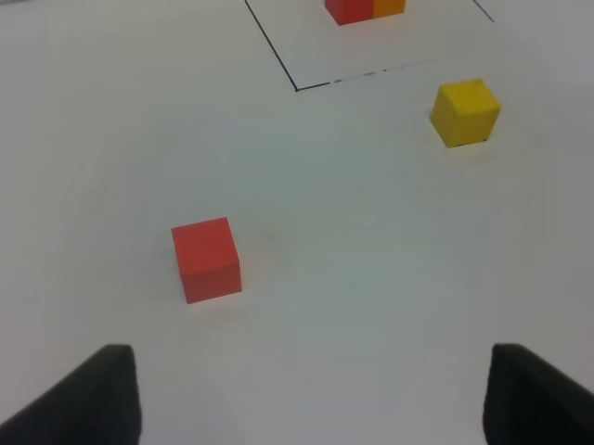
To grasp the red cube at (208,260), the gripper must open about 1.6 in.
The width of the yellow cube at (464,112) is 2.5 in.
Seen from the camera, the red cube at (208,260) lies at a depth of 14.9 in.
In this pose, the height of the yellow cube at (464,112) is 1.7 in.
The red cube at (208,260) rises 1.6 in from the table.
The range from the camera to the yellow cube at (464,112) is 18.6 in.
